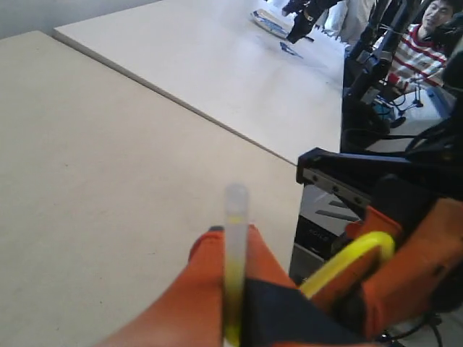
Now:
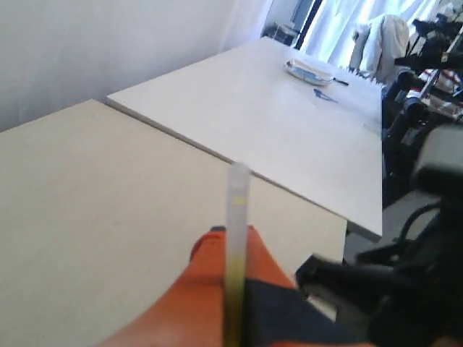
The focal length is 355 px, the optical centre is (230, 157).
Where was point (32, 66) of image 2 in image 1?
out of view
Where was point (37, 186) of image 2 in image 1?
out of view
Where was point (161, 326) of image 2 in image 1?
on the gripper
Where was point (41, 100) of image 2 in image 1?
out of view
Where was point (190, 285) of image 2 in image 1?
on the gripper
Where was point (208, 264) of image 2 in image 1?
on the gripper
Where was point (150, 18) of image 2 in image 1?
out of view
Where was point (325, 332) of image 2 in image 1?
on the gripper
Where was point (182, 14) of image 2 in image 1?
out of view
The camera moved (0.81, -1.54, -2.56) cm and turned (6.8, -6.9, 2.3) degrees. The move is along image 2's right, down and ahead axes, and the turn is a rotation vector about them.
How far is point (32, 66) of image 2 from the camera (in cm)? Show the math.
Same point in image 1: out of view, so can't triangulate
Depth: about 53.0 cm
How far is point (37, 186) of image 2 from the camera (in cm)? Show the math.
Same point in image 1: out of view, so can't triangulate
Depth: about 44.3 cm
